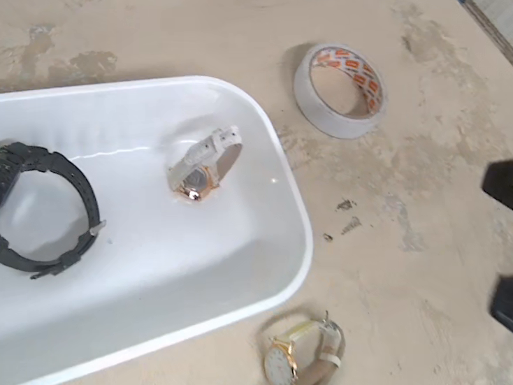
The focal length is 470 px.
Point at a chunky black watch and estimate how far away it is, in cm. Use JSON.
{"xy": [19, 159], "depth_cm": 28.9}
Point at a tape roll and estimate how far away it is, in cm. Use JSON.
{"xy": [340, 124], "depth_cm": 42.7}
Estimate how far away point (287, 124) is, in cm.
43.0
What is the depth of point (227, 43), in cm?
44.4
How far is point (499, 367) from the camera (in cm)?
39.6
